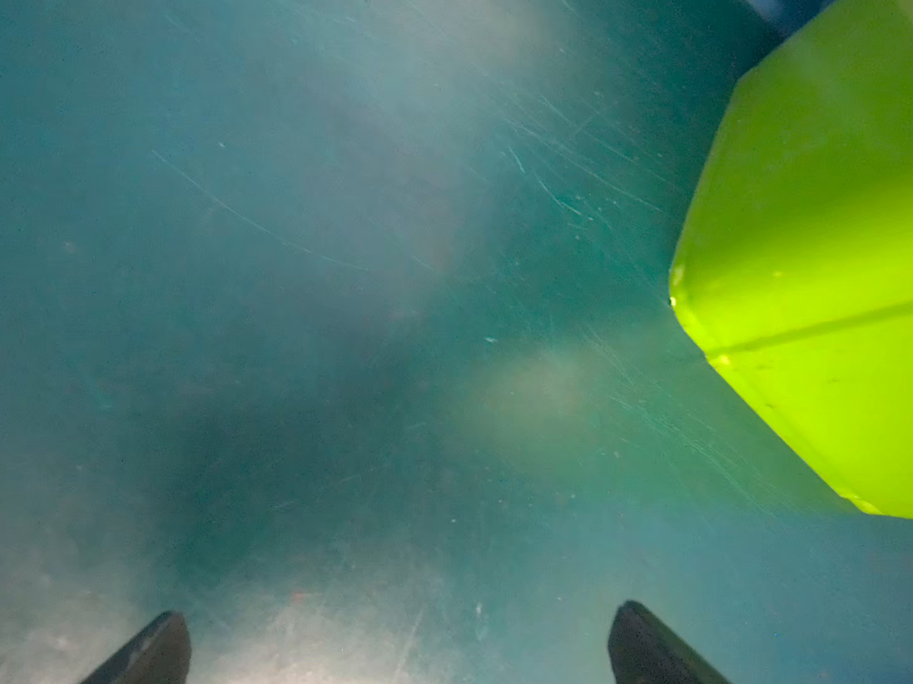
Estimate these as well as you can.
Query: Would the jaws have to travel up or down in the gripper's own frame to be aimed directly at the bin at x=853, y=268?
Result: up
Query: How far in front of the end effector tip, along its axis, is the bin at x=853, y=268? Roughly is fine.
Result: 10 centimeters
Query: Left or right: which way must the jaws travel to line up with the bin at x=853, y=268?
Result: right
